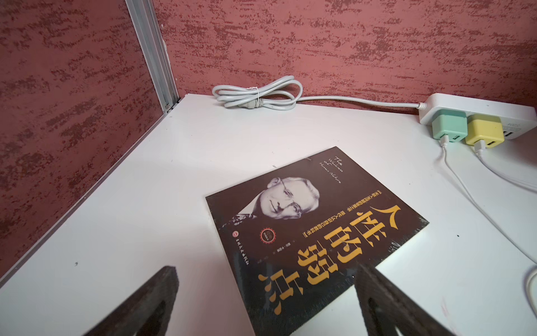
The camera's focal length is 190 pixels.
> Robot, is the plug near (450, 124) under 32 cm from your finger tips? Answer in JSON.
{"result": false}
